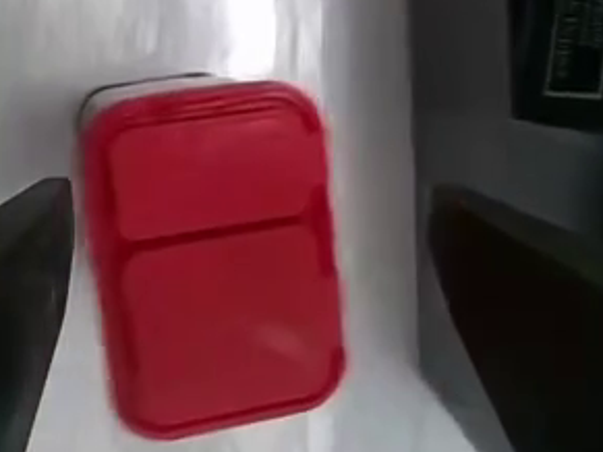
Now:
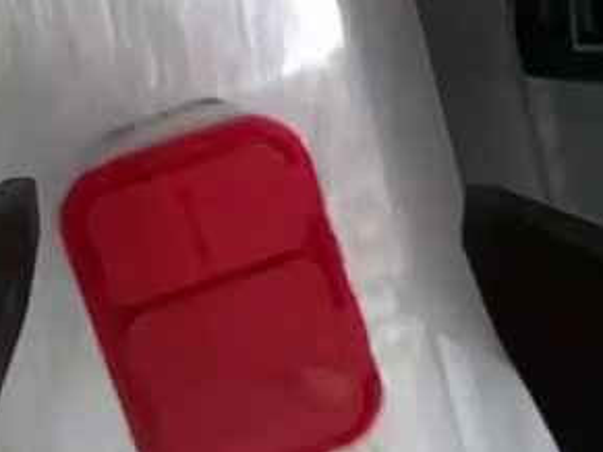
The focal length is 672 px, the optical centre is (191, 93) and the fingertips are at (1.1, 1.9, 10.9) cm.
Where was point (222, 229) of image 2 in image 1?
[234, 183]
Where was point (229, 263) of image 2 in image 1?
[233, 217]
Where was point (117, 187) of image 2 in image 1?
[145, 124]
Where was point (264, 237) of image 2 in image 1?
[269, 198]
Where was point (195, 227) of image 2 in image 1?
[210, 176]
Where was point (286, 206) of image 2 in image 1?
[296, 172]
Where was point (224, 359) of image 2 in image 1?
[211, 309]
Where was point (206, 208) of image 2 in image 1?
[223, 160]
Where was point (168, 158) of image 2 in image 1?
[198, 105]
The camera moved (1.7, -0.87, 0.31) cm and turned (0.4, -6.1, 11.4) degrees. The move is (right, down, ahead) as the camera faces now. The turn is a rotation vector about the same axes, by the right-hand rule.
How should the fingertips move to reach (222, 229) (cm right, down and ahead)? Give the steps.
Same point in image 1: (234, 183)
Lens distortion: small
Corrected for the turn = (234, 183) rotated by (-0.4, 6.1, -11.4) degrees = (324, 171)
Parallax in x = 324 - 222 = 102 px
Pixels from centre = 324 - 191 = 133 px
Depth = (focal length * move right - pixels from centre * move ahead) / parallax = (672 * 1.7 - 133 * 0.31) / 102 = (1142.4 - 41.23) / 102 = 1101.17 / 102 = 10.8 cm
Right of the camera = (x - centre x) * depth / focal length = (222 - 191) * 10.8 / 672 = 0.5 cm
Down from the camera = (y - centre y) * depth / focal length = (229 - 93) * 10.8 / 672 = 2.2 cm
Offset = (right, down, depth) - fingertips = (0.5, 2.2, 10.8) - (1.1, 1.9, 10.9) = (-0.6, 0.3, -0.1) cm
Between the fingers? yes
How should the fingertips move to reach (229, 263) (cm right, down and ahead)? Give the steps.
Same point in image 1: (233, 217)
Lens distortion: small
Corrected for the turn = (233, 217) rotated by (-0.4, 6.1, -11.4) degrees = (330, 206)
Parallax in x = 330 - 229 = 101 px
Pixels from centre = 330 - 191 = 139 px
Depth = (focal length * move right - pixels from centre * move ahead) / parallax = (672 * 1.7 - 139 * 0.31) / 101 = (1142.4 - 43.09) / 101 = 1099.31 / 101 = 10.9 cm
Right of the camera = (x - centre x) * depth / focal length = (229 - 191) * 10.9 / 672 = 0.6 cm
Down from the camera = (y - centre y) * depth / focal length = (263 - 93) * 10.9 / 672 = 2.8 cm
Offset = (right, down, depth) - fingertips = (0.6, 2.8, 10.9) - (1.1, 1.9, 10.9) = (-0.5, 0.9, 0.0) cm
Between the fingers? yes
